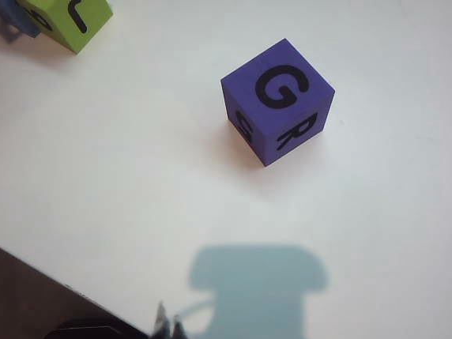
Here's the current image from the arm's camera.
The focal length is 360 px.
Question: Turning the image 90 degrees clockwise, in which half would the blue block seen at (13,12) land, top or bottom?
(1) top
(2) bottom
Answer: 1

Question: Would you need to add to the blue block seen at (13,12)'s x-coordinate to reach the centre's x?
(1) no
(2) yes
Answer: 2

